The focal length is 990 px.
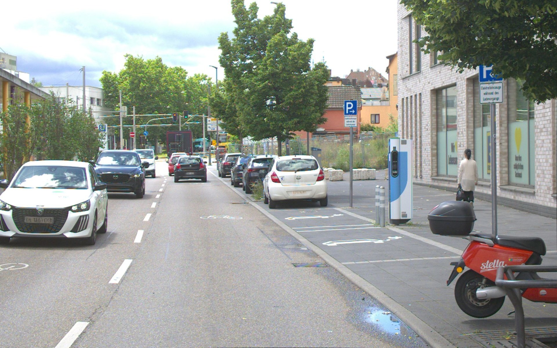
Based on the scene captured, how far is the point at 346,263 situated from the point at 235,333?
5868 mm

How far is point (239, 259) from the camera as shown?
1523cm

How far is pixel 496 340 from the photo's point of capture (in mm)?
8244

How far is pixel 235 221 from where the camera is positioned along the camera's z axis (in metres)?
23.4

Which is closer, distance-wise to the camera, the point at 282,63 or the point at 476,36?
the point at 476,36

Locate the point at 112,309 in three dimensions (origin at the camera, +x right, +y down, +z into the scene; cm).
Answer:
(-170, 143, 1032)

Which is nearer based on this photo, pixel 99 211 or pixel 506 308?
pixel 506 308

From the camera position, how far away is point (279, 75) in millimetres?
33814

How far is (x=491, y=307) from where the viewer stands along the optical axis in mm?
9067

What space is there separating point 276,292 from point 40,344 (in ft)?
12.3

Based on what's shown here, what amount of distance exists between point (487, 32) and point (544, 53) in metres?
1.66

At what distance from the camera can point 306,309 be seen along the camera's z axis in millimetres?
10456

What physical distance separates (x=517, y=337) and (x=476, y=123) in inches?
934

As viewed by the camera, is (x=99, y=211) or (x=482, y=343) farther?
(x=99, y=211)

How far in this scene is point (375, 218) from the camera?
23233mm

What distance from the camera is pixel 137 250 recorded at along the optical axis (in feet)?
54.1

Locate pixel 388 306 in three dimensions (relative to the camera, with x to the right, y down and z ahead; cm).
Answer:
(117, 142, 1045)

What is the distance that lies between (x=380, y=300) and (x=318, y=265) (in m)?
3.66

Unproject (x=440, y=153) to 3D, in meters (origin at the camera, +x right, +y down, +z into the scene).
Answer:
(6.11, -0.62, 36.98)

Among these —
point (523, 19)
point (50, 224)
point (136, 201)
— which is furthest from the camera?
point (136, 201)

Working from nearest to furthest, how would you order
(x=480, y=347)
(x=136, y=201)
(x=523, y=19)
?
(x=523, y=19) < (x=480, y=347) < (x=136, y=201)

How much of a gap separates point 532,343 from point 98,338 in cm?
366

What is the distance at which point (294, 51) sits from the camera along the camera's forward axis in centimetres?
3375
